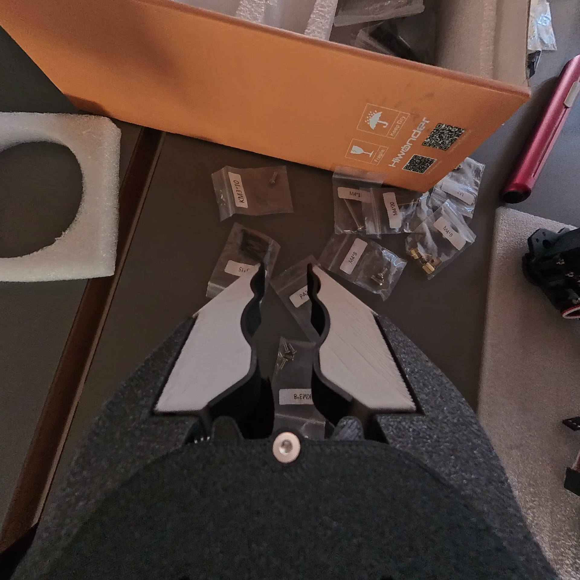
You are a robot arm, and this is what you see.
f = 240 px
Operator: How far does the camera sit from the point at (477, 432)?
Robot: Estimated at 5.8 cm.
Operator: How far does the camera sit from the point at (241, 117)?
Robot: Estimated at 16.4 cm.
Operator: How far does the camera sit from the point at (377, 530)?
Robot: Estimated at 4.1 cm.
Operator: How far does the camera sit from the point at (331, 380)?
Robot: Estimated at 7.0 cm.
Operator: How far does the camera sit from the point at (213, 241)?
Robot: Estimated at 18.5 cm.
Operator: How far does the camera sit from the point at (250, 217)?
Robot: Estimated at 19.0 cm.
